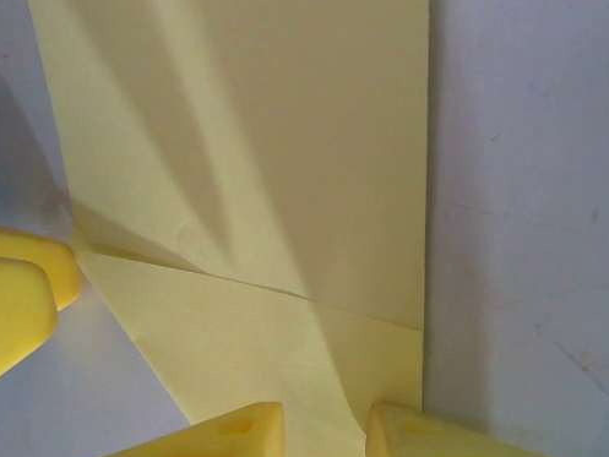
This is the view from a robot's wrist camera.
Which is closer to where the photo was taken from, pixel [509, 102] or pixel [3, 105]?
pixel [509, 102]
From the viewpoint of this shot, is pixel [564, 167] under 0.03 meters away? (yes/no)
no
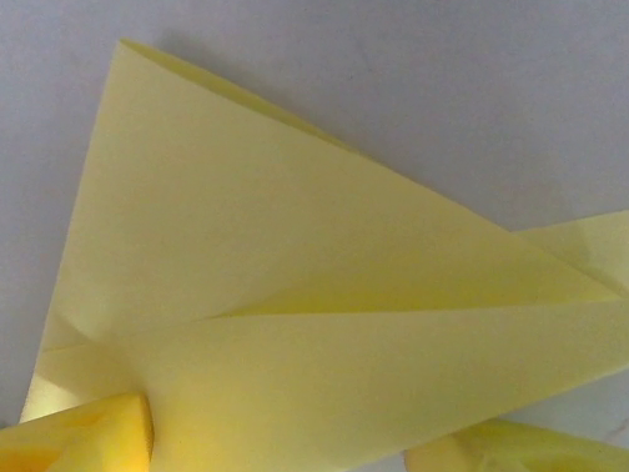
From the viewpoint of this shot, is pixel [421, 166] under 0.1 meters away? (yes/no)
yes
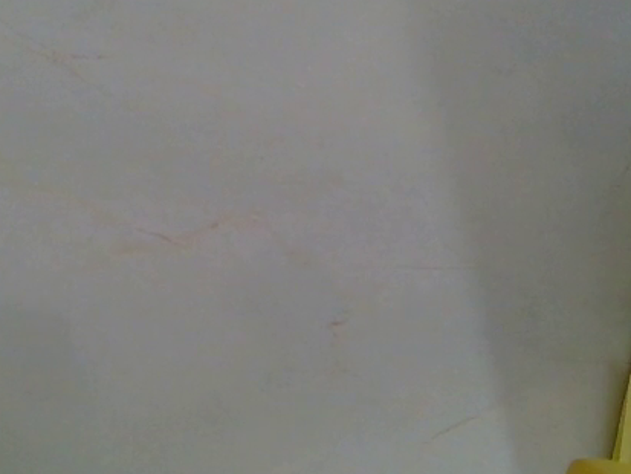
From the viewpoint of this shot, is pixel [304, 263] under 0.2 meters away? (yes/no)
yes
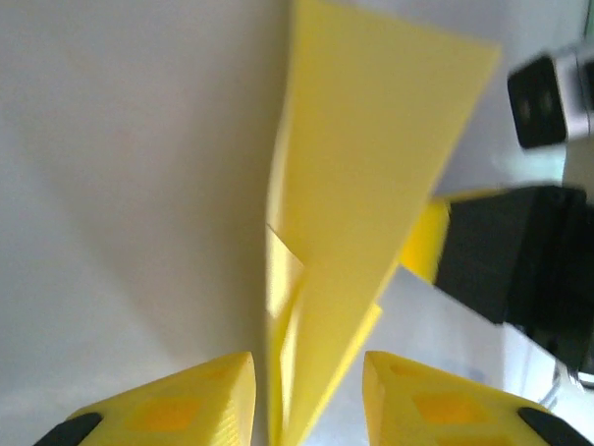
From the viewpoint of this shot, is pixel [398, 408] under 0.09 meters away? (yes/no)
yes
